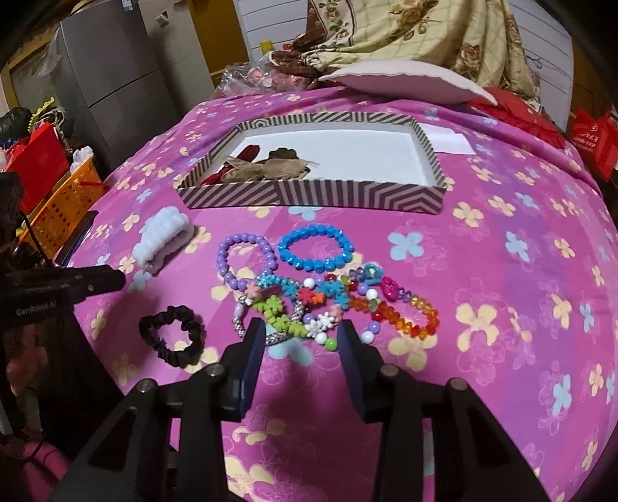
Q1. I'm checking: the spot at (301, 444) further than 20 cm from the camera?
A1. No

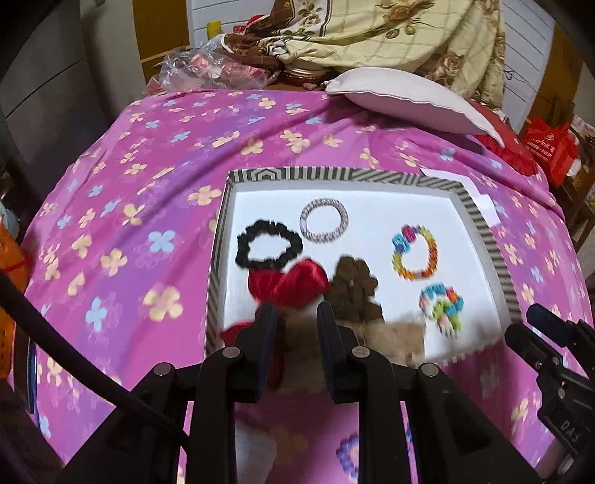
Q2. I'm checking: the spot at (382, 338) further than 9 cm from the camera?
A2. Yes

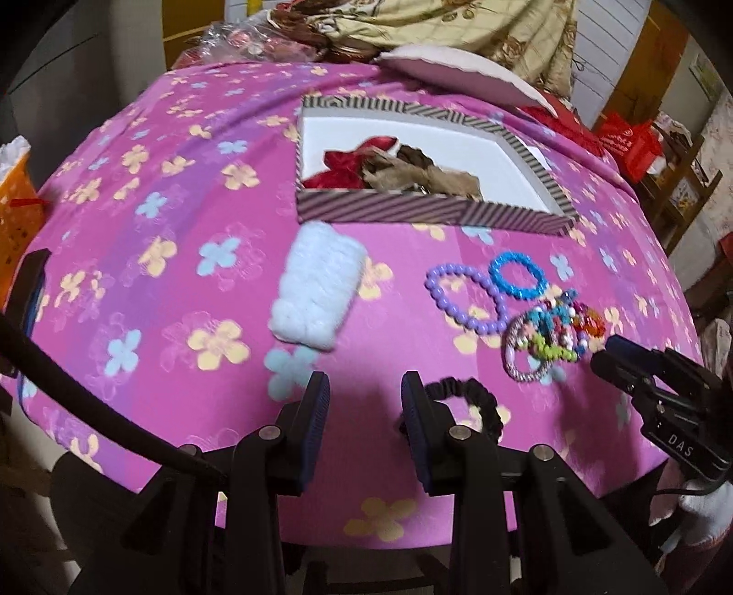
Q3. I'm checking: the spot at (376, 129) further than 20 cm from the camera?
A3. Yes

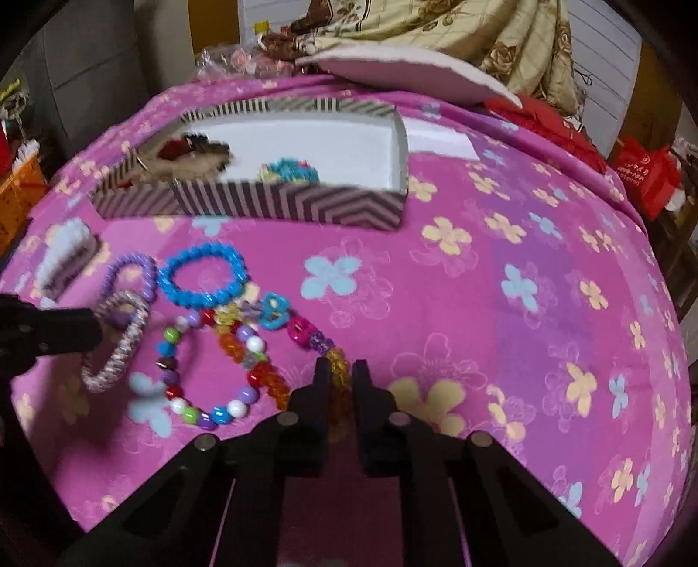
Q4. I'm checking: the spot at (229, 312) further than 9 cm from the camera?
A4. Yes

